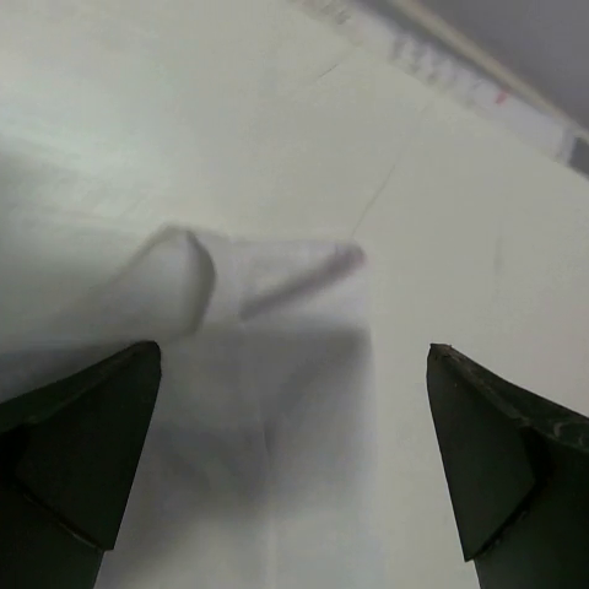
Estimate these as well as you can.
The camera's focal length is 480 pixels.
Relative to my fingers, the white cloth at (252, 490) is on my left.
